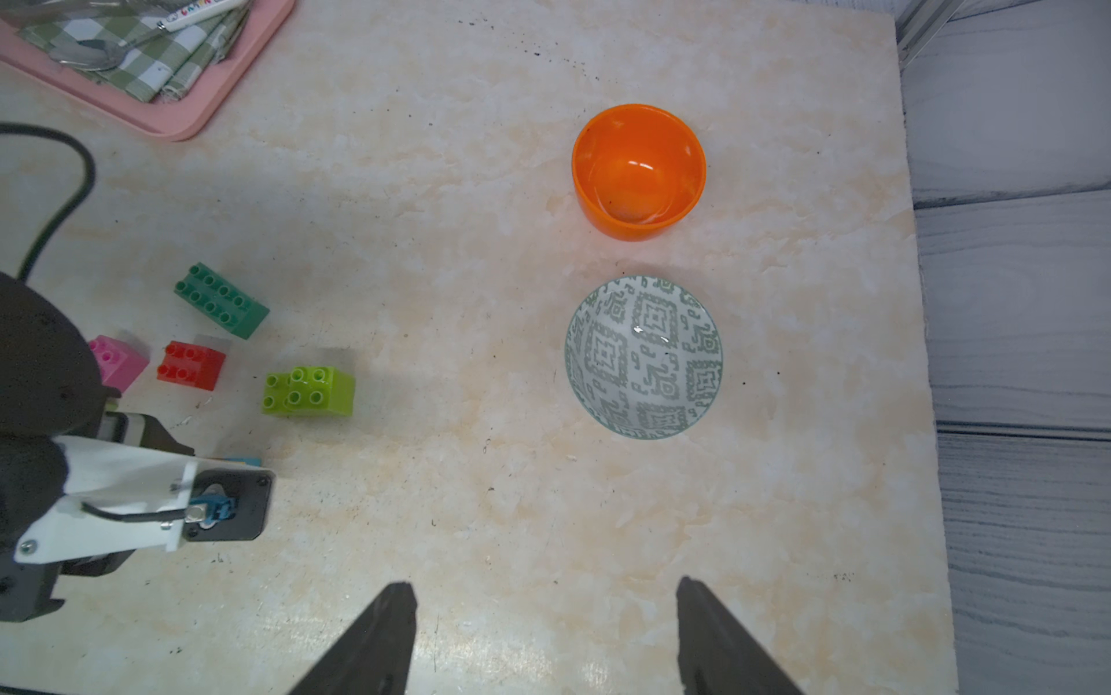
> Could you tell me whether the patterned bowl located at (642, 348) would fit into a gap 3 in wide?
no
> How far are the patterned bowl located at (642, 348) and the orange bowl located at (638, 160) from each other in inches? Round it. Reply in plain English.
From the patterned bowl located at (642, 348) to the orange bowl located at (638, 160) it is 6 in.
